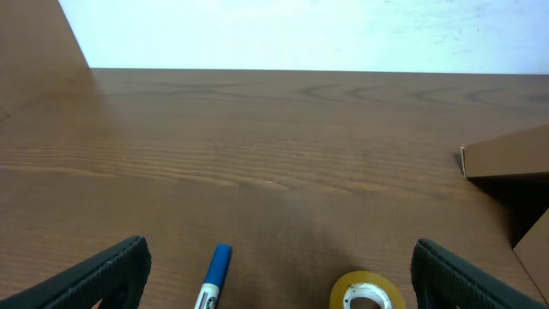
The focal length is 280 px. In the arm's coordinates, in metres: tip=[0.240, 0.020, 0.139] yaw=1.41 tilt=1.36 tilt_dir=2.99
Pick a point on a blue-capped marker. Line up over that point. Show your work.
Blue-capped marker: at (212, 286)
Going straight down, the gripper lands: below the image
Gap right in the image ≈ -0.056 m
Gap up in the image ≈ 0.057 m
Image right, in the arm's axes = (cos(yaw), sin(yaw)) = (cos(1.41), sin(1.41)) = (0.160, 0.987)
Image up, in the arm's axes = (-sin(yaw), cos(yaw)) = (-0.987, 0.160)
Move = gap right * image right + gap up * image up = -0.056 * (0.160, 0.987) + 0.057 * (-0.987, 0.160) = (-0.065, -0.046) m
Target = tip + move = (0.240, 0.020) + (-0.065, -0.046) = (0.175, -0.026) m
Distance to move = sqrt((-0.065)^2 + (-0.046)^2) = 0.080 m
Lined up already (within 0.02 m)? 0.080 >= 0.02, so no
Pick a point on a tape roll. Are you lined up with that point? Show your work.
Tape roll: at (364, 284)
Going straight down, the gripper lands: below the image
Gap right in the image ≈ 0.066 m
Gap up in the image ≈ 0.054 m
Image right, in the arm's axes = (cos(yaw), sin(yaw)) = (cos(1.41), sin(1.41)) = (0.160, 0.987)
Image up, in the arm's axes = (-sin(yaw), cos(yaw)) = (-0.987, 0.160)
Move = gap right * image right + gap up * image up = 0.066 * (0.160, 0.987) + 0.054 * (-0.987, 0.160) = (-0.043, 0.074) m
Target = tip + move = (0.240, 0.020) + (-0.043, 0.074) = (0.197, 0.094) m
Distance to move = sqrt((-0.043)^2 + 0.074^2) = 0.086 m
Lined up (within 0.02 m)? 0.086 >= 0.02, so no
